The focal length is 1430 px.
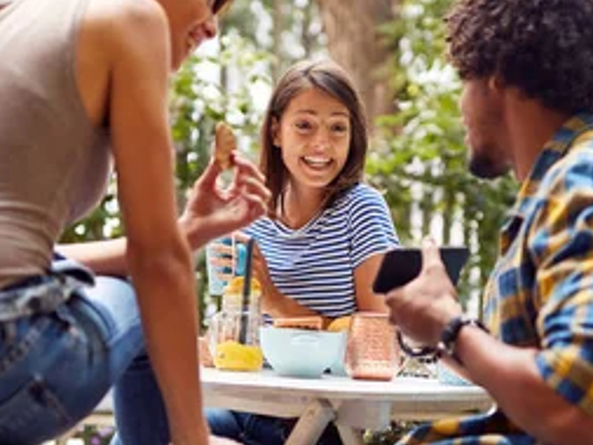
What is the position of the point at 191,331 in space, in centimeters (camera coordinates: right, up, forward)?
(-15, -15, 199)

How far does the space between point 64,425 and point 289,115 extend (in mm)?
2274

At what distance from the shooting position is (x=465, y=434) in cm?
207

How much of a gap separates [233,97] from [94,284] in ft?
17.3

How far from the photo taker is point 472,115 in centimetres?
220

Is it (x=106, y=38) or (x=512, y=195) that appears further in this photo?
(x=512, y=195)

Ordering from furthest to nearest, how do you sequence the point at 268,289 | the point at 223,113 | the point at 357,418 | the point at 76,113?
1. the point at 223,113
2. the point at 268,289
3. the point at 357,418
4. the point at 76,113

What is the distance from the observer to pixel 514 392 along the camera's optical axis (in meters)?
1.84

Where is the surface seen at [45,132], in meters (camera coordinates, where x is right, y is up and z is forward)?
(-0.35, 0.12, 1.96)

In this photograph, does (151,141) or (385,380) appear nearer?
(151,141)

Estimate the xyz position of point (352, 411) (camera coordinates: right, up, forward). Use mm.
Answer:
(115, -387, 2916)

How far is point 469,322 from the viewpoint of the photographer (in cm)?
197

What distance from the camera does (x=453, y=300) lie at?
6.70 feet

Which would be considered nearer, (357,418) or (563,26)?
(563,26)

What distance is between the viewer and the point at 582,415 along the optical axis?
1809 mm

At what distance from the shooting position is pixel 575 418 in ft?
5.94

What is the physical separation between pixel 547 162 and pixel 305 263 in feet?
6.12

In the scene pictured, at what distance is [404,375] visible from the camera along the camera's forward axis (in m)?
3.43

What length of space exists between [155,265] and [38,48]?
0.35 meters

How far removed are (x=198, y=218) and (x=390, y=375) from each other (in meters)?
0.78

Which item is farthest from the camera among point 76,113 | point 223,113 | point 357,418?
point 223,113

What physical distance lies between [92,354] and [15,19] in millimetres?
503

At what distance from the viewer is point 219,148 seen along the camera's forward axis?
2.66 meters
